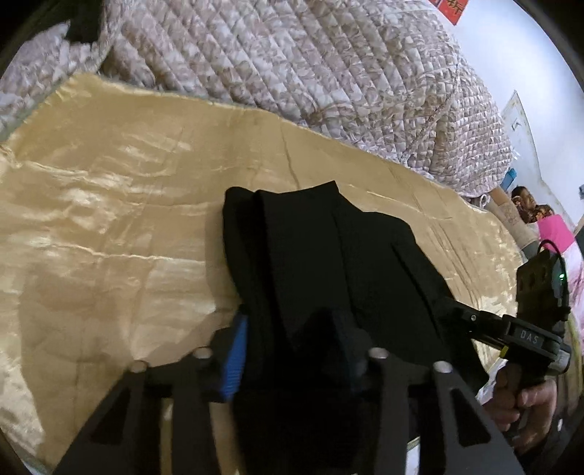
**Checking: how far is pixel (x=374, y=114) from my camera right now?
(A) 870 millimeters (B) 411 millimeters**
(B)

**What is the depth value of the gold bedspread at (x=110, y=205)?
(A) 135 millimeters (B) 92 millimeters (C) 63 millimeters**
(A)

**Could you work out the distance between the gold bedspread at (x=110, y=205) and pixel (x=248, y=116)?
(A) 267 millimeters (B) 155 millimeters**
(A)

